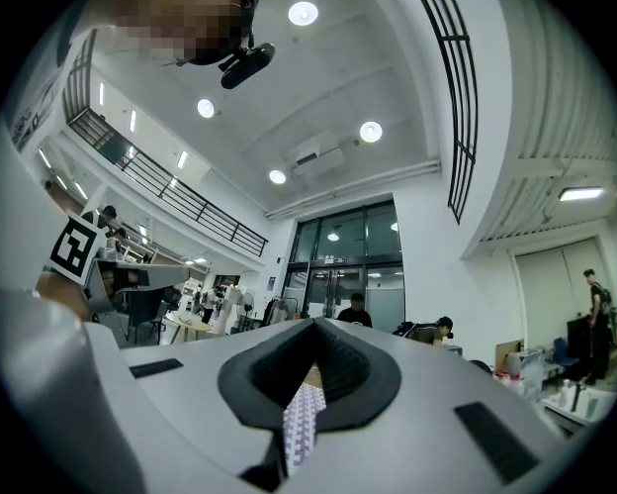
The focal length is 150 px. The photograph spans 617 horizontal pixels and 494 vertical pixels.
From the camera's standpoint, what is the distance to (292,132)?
3280mm

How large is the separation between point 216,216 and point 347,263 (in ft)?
12.855

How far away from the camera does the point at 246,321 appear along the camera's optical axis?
3585 millimetres

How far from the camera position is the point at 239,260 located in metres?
4.267

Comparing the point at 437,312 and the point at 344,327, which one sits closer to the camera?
the point at 344,327

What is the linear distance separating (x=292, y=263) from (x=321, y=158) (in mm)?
3123

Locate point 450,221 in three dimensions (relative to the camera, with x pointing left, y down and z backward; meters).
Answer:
(-2.990, -0.541, -2.402)

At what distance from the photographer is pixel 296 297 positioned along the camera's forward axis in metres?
3.974

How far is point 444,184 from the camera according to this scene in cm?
269.1

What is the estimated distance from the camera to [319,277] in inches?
156.82

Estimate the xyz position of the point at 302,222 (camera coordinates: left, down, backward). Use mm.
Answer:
(228, -873, -5214)

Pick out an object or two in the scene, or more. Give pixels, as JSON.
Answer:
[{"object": "patterned towel", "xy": [303, 421]}]

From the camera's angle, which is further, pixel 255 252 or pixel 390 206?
pixel 255 252

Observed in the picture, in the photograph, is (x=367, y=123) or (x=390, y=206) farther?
(x=390, y=206)

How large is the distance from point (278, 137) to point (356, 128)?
2.020m

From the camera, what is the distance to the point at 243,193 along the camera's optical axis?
4.756 meters

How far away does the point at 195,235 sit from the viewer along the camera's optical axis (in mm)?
3399

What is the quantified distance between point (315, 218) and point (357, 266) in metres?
2.258
